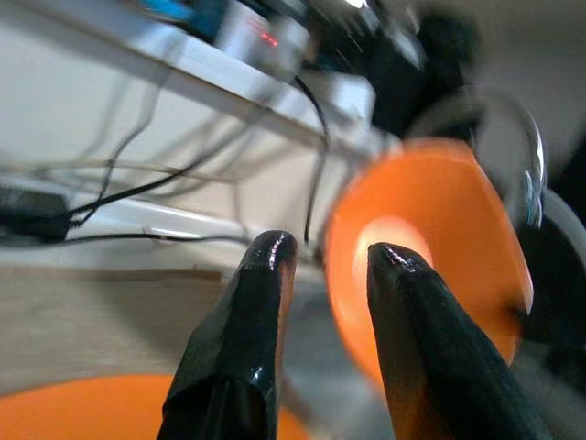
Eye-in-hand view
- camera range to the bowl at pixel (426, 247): 0.26 m.
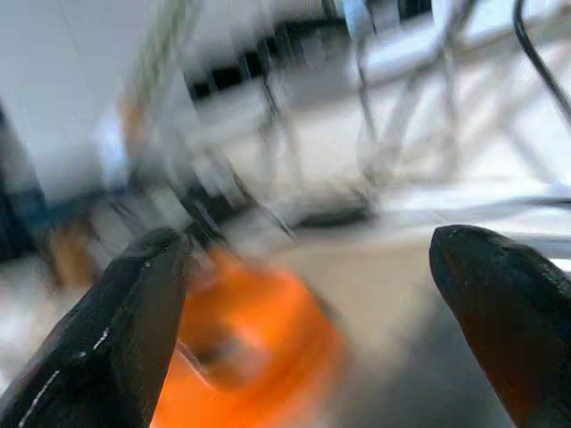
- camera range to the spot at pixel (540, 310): 0.06 m.
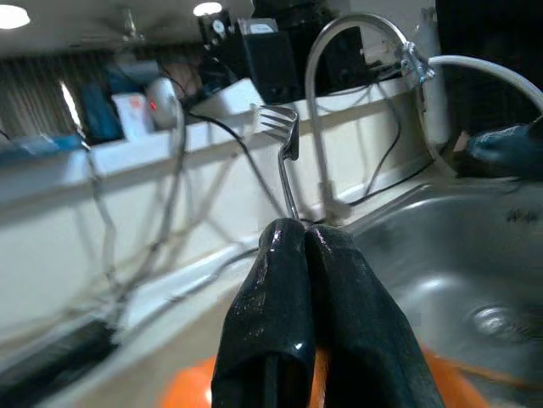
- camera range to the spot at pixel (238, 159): 0.57 m.
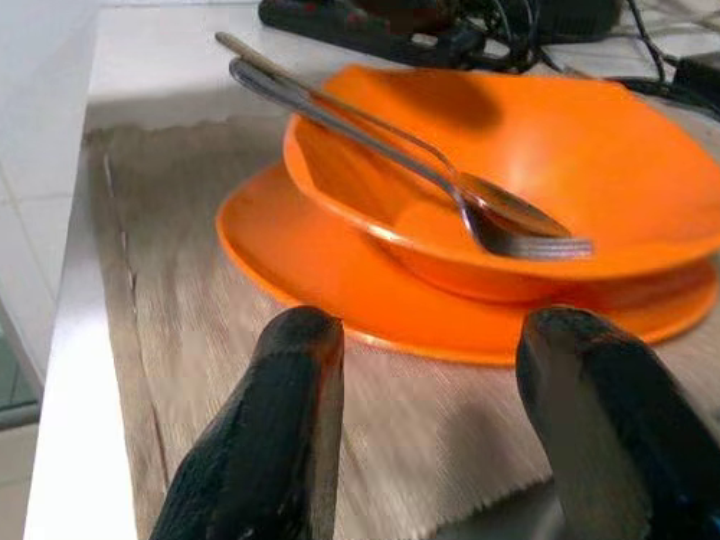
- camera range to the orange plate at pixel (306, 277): 0.24 m.
